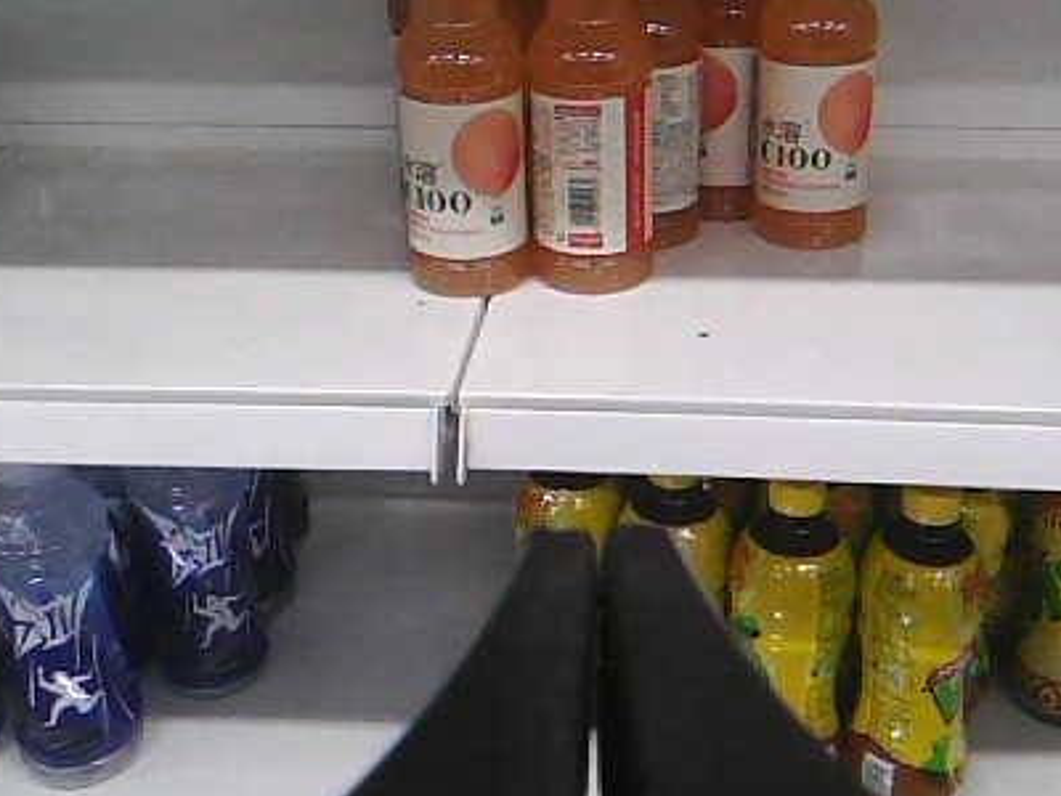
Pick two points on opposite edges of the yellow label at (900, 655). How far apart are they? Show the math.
Physical size ≈ 5.3 cm
Endpoints: (864, 652), (967, 662)
Apparent size = sqrt((967 - 864)^2 + (662 - 652)^2) = 103 px
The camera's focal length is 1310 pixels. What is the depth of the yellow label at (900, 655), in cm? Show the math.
Depth = focal length * physical size / apparent size = 1310 * 5.3 / 103 = 67.4 cm
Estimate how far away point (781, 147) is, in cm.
71.2
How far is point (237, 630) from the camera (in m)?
0.830
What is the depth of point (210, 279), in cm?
69.8
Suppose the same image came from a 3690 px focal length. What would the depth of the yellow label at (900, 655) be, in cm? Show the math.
Depth = focal length * physical size / apparent size = 3690 * 5.3 / 103 = 189.9 cm
